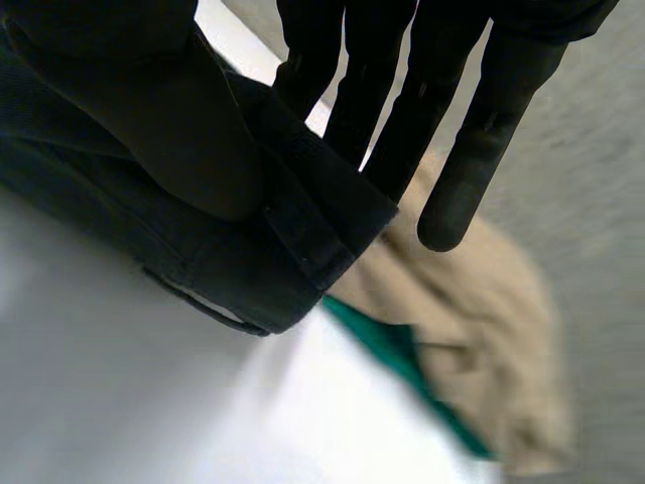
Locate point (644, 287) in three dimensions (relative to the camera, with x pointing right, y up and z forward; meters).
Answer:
(0.552, -0.083, 0.666)

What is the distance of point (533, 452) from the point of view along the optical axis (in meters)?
0.24

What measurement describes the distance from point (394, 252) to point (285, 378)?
0.11 metres

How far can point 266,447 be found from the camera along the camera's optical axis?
185 mm

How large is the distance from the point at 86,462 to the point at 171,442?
31 millimetres

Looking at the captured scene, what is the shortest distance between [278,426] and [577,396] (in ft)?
2.76

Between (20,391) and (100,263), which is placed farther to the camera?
(100,263)

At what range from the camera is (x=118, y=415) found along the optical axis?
0.492ft

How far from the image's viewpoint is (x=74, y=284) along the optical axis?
0.557ft

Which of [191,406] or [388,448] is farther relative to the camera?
[388,448]

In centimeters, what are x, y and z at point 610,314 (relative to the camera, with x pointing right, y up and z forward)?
(51.9, -13.4, 70.1)

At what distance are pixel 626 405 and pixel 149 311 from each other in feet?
3.13

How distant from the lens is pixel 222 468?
16.4cm

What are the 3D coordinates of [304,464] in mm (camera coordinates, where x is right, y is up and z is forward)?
(-7, -110, 193)

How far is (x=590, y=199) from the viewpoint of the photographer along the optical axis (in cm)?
62.3

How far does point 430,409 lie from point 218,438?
181 millimetres

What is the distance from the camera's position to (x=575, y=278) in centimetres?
68.7

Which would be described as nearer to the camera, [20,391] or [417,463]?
[20,391]

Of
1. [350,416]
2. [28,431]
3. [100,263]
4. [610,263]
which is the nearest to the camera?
[28,431]

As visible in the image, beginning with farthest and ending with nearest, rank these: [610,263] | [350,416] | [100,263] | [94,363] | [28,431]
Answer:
1. [610,263]
2. [350,416]
3. [100,263]
4. [94,363]
5. [28,431]

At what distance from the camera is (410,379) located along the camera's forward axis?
0.966 ft

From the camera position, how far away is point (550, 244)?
66.9 centimetres

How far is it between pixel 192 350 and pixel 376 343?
14.1 cm
